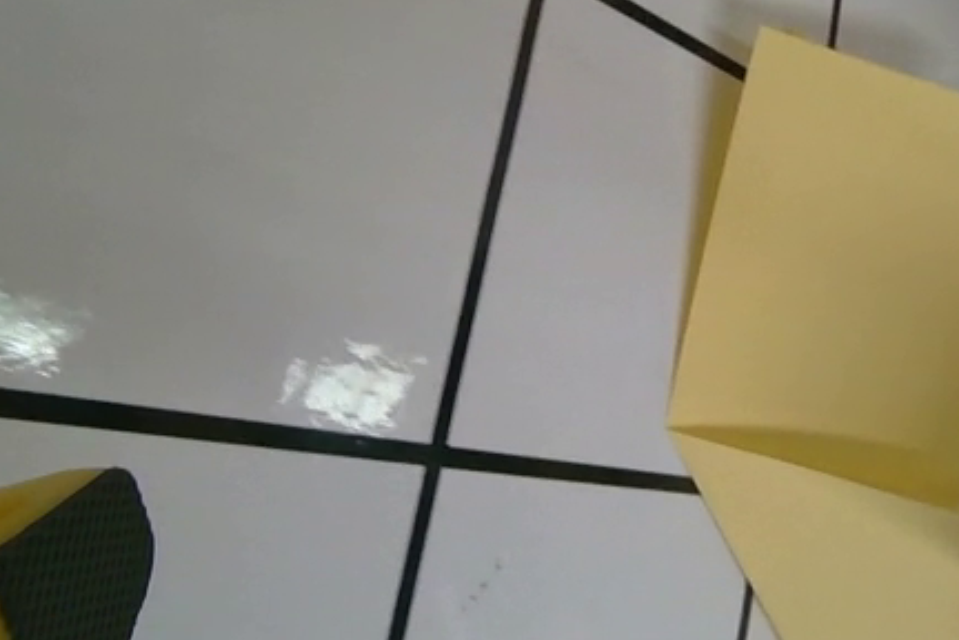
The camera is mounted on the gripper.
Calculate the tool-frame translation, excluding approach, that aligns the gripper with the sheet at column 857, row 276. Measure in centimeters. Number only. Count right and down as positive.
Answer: (7.3, 4.3)
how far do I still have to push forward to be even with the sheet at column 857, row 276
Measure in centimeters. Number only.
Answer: 11.7
